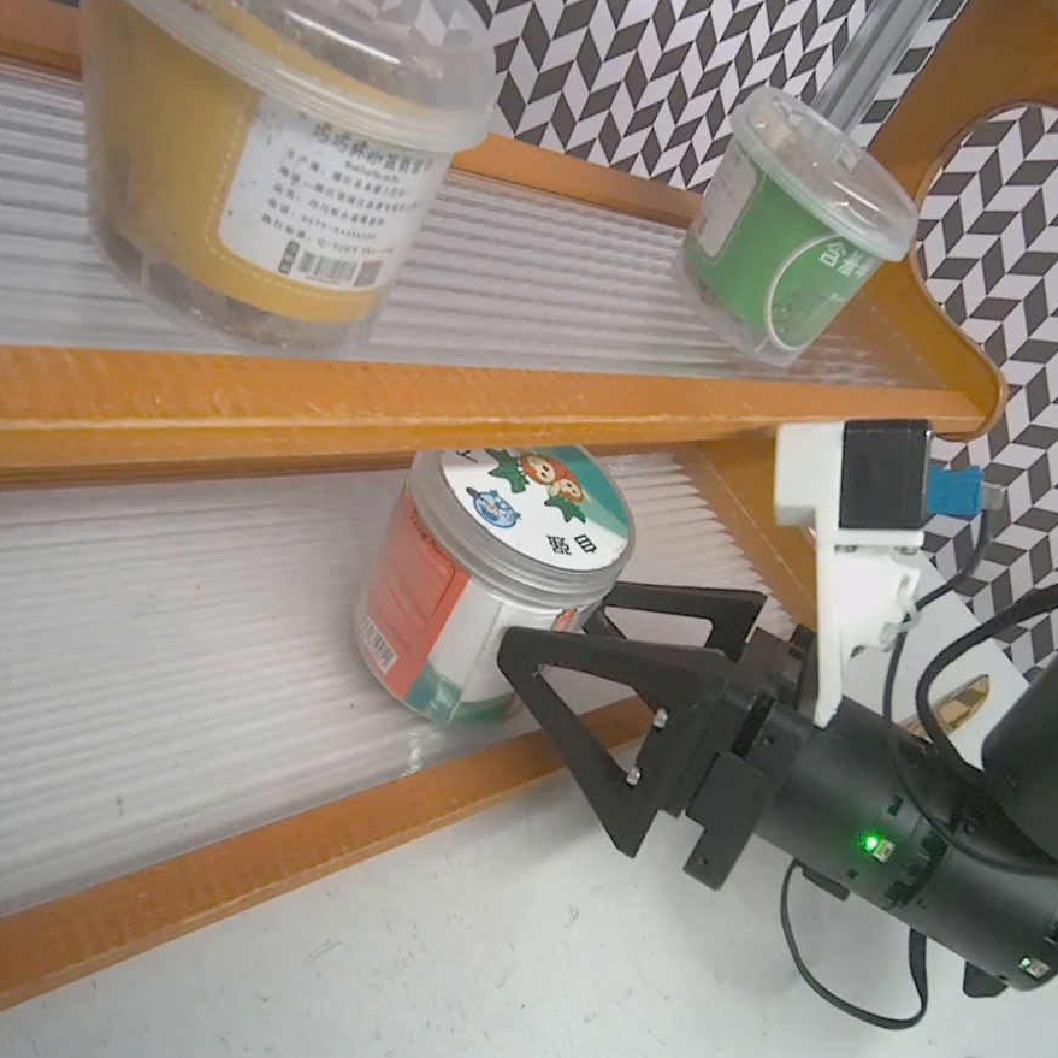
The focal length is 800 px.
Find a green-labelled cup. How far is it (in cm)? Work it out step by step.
Position in the image: (805, 216)
Edges: (719, 168), (850, 298)
Apparent span = √((850 − 719)² + (298 − 168)²) = 185 px
Physical span ≈ 6.4 cm
Depth = focal length × physical span ÷ apparent span = 800 × 6.4 ÷ 185 = 27.7 cm
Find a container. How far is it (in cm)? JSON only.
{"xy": [291, 60], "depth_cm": 13.8}
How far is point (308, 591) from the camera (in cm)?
34.4
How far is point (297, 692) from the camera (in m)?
0.314
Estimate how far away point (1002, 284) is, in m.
0.661
